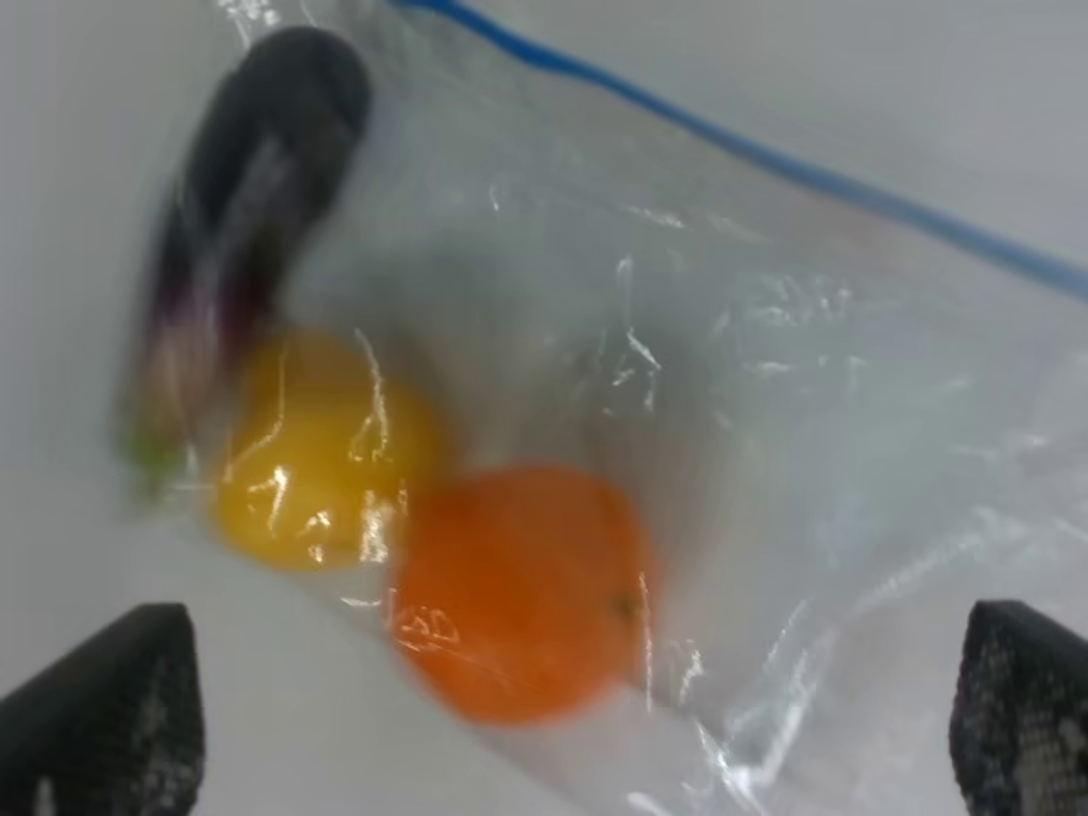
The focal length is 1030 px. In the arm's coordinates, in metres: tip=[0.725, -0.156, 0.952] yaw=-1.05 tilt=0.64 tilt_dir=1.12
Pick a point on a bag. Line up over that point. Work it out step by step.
Bag: at (810, 374)
Where the gripper would land: (794, 585)
Offset right in the picture ≈ 0.006 m
Offset up in the picture ≈ 0.062 m
Picture right, in the arm's axes = (cos(yaw), sin(yaw)) = (cos(-1.05), sin(-1.05)) = (0.498, -0.867)
Picture up, in the arm's axes = (-sin(yaw), cos(yaw)) = (0.867, 0.498)
Move = offset right × picture right + offset up × picture up = 0.006 × (0.498, -0.867) + 0.062 × (0.867, 0.498) = (0.057, 0.026) m
New position = tip + move = (0.725, -0.156) + (0.057, 0.026) = (0.782, -0.130) m
Length of the move = √(0.057² + 0.026²) = 0.063 m
Already lined up (within 0.02 m)? 0.063 ≥ 0.02, so no
